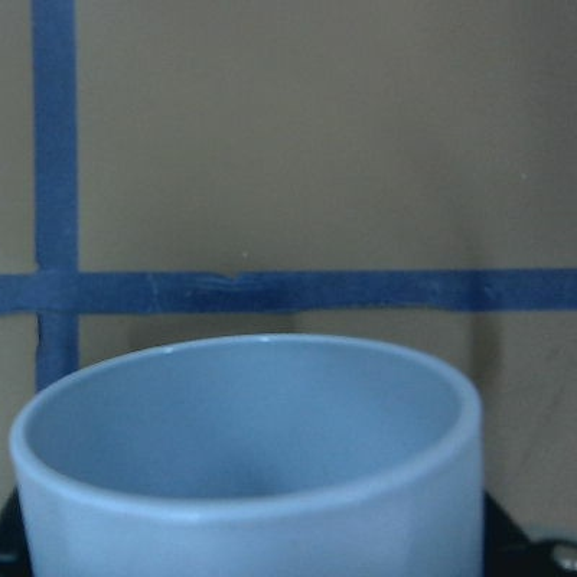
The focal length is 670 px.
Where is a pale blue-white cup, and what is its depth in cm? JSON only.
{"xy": [260, 455], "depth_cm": 14.8}
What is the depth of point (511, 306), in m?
0.16
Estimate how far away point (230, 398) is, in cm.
15.3
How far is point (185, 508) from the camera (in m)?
0.09
